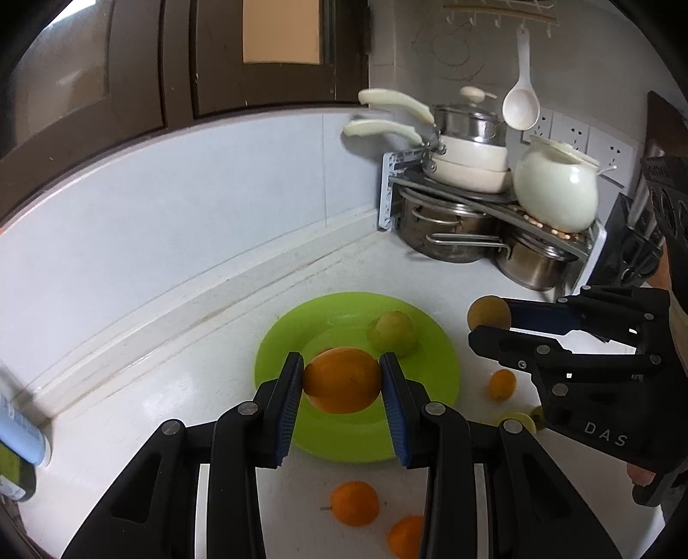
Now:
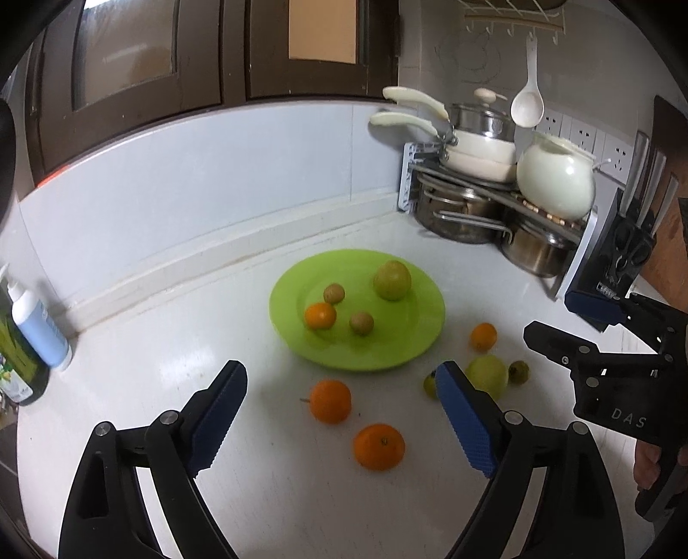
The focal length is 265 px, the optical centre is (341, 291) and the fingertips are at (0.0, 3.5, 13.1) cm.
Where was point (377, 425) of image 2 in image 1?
[412, 519]
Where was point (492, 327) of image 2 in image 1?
[510, 372]
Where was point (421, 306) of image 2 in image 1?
[432, 361]
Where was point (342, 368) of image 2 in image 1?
[360, 461]
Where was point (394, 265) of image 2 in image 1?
[396, 318]
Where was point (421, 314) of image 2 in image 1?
[433, 371]
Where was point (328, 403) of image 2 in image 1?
[353, 504]
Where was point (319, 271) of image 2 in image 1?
[307, 328]
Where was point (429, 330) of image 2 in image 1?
[445, 392]
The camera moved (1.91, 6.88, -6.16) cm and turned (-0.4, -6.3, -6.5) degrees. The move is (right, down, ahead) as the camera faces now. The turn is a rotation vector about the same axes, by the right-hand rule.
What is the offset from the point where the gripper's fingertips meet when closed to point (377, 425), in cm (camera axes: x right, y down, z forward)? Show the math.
Same point in image 1: (412, 519)
Lens distortion: too large to triangulate
Depth by eye ≈ 19.7 cm
Right of the camera ≈ 3.0 cm
Down from the camera ≈ 11.1 cm
Offset = (right, down, depth) - fingertips = (3.0, 11.1, 19.7) - (0.0, 3.5, 13.1) = (3.0, 7.6, 6.6) cm
Between the fingers? no
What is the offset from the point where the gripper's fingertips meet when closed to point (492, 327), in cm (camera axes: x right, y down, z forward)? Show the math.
Same point in image 1: (510, 372)
Lens distortion: too large to triangulate
Depth by eye ≈ 28.2 cm
Right of the camera ≈ 18.4 cm
Down from the camera ≈ 4.4 cm
Offset = (right, down, depth) - fingertips = (18.4, 4.4, 28.2) - (0.0, 3.5, 13.1) = (18.4, 0.9, 15.1) cm
Between the fingers? no
